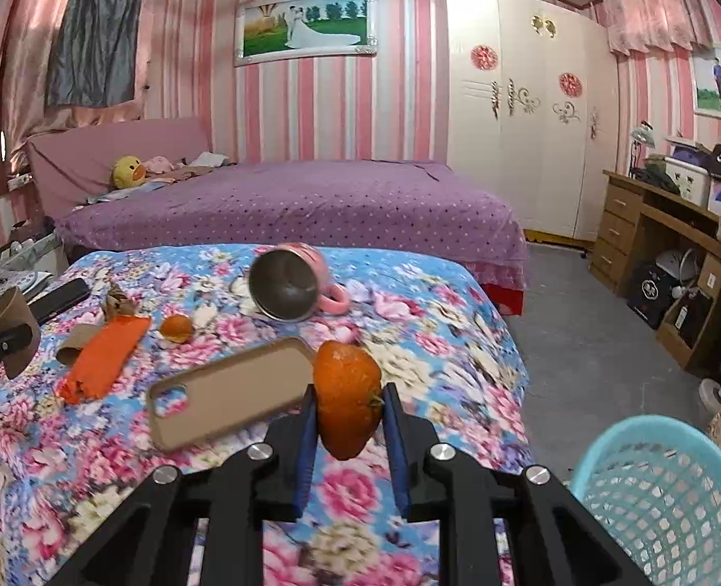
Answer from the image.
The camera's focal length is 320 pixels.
Q: The orange peel shell at 347,401 and point 145,201: which of them is farther from the lens? Answer in a sentence.
A: That's point 145,201.
Q: is point 424,91 more distant from the lens than point 403,280
Write 1 for yes and 0 for no.
A: 1
Q: Give me the range from the camera to point 515,299. Tell me briefly.
A: Looks like 1.015 m.
Q: Report the depth value at point 506,122. Tell me briefly.
A: Maybe 1.938 m.
Q: How far does the camera sit from point 473,269? Tell me briefly.
A: About 1.005 m.
